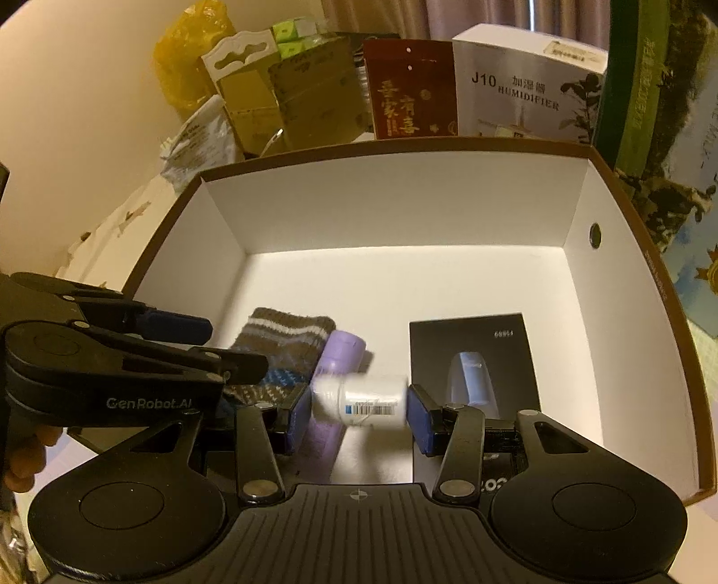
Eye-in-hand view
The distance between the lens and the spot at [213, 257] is 29.8 cm.
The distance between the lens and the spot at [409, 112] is 31.9 cm.
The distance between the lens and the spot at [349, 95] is 100.3 cm.
